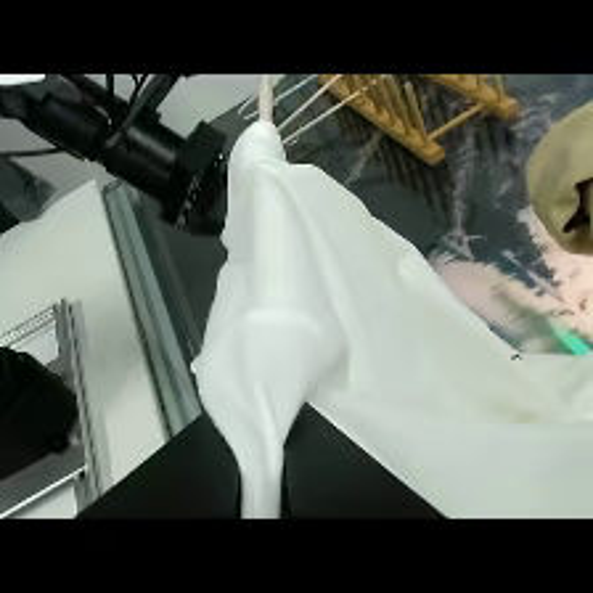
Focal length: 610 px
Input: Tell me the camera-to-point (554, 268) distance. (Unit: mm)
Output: 543
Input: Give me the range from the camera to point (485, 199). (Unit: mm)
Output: 636
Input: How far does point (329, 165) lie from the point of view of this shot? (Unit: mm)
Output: 801
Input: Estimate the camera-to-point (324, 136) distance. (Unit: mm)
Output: 856
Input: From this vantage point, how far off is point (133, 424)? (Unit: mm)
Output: 640
